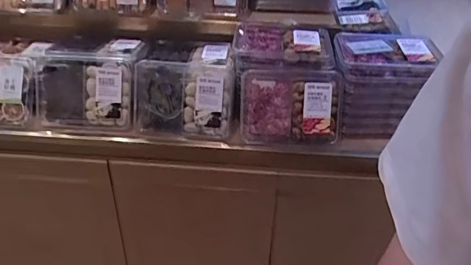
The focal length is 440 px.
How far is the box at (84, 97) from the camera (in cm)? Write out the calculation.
Edges: (35, 92), (132, 92)
Physical span ≈ 21.2 cm
Span in pixels = 132 − 35 = 97 px
Depth = focal length × physical span / span in pixels = 440 × 21.2 / 97 = 96.2 cm
